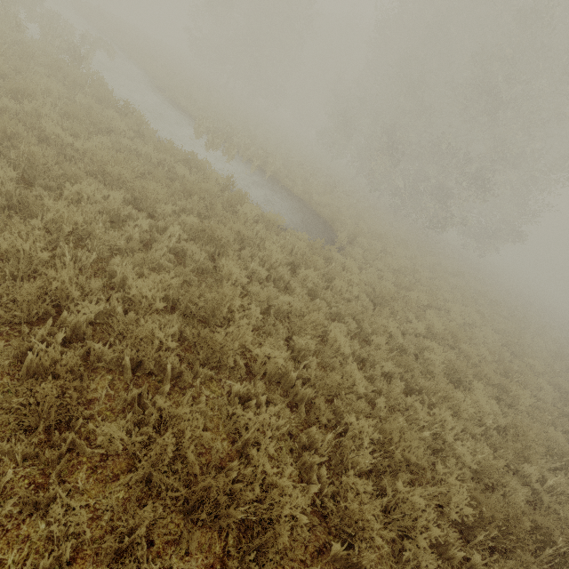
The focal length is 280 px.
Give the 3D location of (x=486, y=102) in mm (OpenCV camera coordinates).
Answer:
(10886, -9786, 15312)

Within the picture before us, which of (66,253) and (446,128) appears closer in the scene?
(66,253)

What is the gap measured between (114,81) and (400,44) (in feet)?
77.6

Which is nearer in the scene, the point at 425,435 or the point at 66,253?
the point at 66,253

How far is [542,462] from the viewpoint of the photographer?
6.10 metres

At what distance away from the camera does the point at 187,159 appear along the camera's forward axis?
29.3 ft

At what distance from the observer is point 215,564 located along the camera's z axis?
99.3 inches

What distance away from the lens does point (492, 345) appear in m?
10.6

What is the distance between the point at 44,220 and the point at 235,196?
4551mm

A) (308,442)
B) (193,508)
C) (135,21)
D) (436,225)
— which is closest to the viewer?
(193,508)

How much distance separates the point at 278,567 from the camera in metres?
2.73

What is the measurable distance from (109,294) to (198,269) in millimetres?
1773

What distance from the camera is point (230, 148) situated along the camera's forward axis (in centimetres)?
1223

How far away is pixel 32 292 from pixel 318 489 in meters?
3.92

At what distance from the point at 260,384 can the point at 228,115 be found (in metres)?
19.6

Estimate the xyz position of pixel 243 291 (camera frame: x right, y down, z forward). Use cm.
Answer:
(-75, 12, 517)

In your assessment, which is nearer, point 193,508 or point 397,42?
point 193,508

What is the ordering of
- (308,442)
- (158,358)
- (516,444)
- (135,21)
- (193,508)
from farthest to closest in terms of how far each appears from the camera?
(135,21) → (516,444) → (308,442) → (158,358) → (193,508)

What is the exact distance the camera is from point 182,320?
443cm

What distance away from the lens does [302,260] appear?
730cm

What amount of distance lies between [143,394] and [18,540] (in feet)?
4.35

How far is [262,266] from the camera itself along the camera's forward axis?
678cm

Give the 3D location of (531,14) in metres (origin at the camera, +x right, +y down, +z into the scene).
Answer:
(12.38, -13.54, 14.28)
